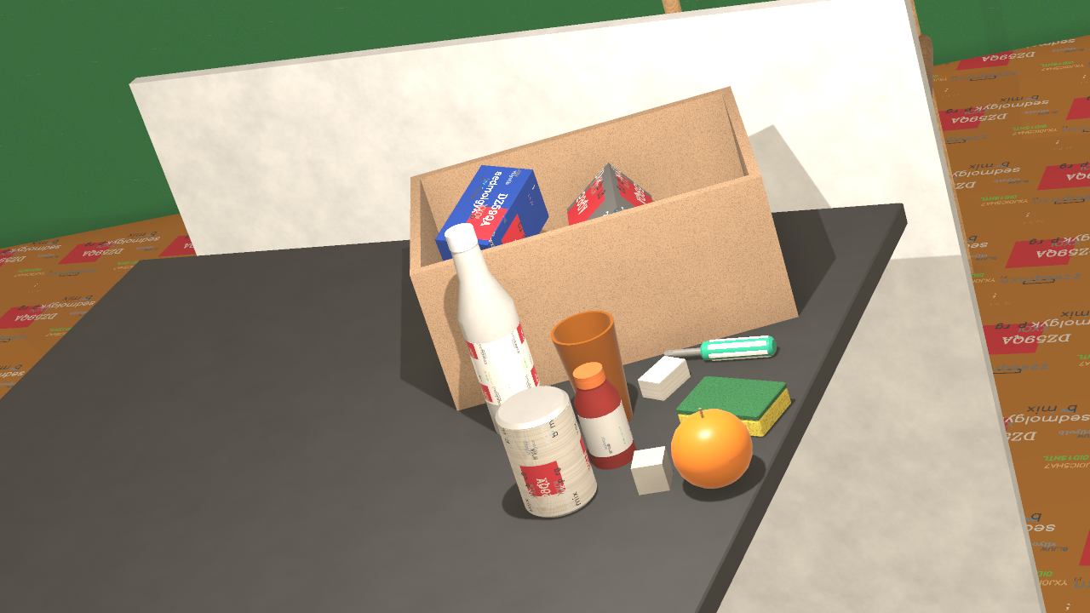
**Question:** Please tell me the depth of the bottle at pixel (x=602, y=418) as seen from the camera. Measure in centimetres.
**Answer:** 221 centimetres

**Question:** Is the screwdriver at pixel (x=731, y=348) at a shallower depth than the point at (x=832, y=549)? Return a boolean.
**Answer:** true

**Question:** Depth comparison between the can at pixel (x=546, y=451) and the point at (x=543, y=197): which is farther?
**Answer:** the point at (x=543, y=197)

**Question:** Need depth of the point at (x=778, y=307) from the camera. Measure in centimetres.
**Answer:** 240 centimetres

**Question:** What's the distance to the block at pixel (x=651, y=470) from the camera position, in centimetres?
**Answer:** 217 centimetres

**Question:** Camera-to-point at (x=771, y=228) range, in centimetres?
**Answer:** 236 centimetres

